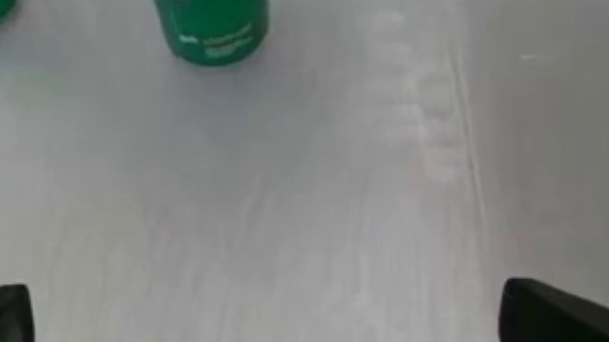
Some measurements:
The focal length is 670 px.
### How far off is the point at (x=101, y=216) from the point at (x=167, y=224) (mm)?
40

### Estimate the true distance between the point at (x=242, y=187) and the point at (x=17, y=177). Answer in mm.
140

### What's the depth of the point at (x=579, y=164) in this frame (mm)?
372

### Does the point at (x=101, y=216) fall at a range of less than 700 mm from the camera? Return a boolean.
True

### What's the straight distance from the point at (x=579, y=164) over to the point at (x=286, y=334) (mm)?
177

### Camera distance of the point at (x=380, y=257) (mm)?
350

### What's the distance from my viewpoint to the point at (x=286, y=334) (mm)?
330

### quick q: the point at (x=242, y=187) under 200 mm from the cam? Return a boolean.
False

